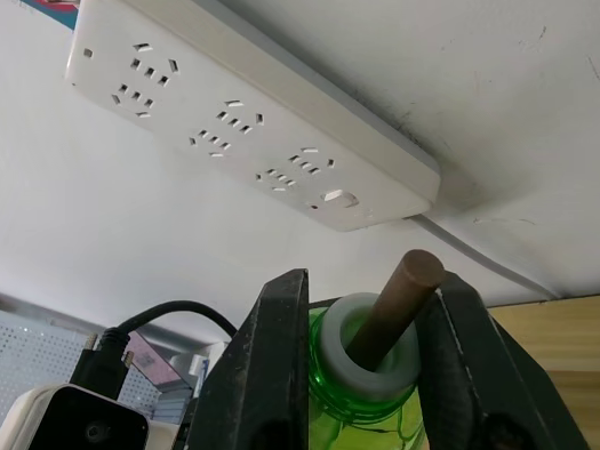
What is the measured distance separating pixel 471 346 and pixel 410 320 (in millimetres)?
11

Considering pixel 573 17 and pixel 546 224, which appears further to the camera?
pixel 546 224

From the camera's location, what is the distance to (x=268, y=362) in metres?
0.066

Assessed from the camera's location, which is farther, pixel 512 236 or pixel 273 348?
pixel 512 236

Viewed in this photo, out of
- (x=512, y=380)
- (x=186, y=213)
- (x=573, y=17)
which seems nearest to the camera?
(x=512, y=380)

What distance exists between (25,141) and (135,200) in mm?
99

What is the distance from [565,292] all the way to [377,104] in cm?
24.4

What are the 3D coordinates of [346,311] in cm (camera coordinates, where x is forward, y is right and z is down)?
(8.7, 0.9, 1.7)

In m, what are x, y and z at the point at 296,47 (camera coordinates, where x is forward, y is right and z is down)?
(0.203, -0.001, -0.080)

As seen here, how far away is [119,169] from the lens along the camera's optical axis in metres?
0.372

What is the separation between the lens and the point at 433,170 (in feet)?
0.765

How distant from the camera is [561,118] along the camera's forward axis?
19.3 cm

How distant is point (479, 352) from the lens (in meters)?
0.067

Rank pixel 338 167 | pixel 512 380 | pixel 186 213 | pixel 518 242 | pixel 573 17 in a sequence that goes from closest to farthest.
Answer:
pixel 512 380 < pixel 573 17 < pixel 338 167 < pixel 518 242 < pixel 186 213

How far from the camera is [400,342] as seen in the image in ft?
0.282

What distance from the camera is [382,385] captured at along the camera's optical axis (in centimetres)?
8.0

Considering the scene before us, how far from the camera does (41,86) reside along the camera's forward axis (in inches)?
11.62

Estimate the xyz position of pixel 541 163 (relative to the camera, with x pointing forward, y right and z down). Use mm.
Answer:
(226, 125, -32)

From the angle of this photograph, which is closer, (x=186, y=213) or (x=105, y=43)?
(x=105, y=43)

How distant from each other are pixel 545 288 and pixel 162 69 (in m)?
0.324

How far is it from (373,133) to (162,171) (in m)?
0.199

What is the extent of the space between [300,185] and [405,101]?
7.3 centimetres

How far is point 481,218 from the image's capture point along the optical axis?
11.32 inches
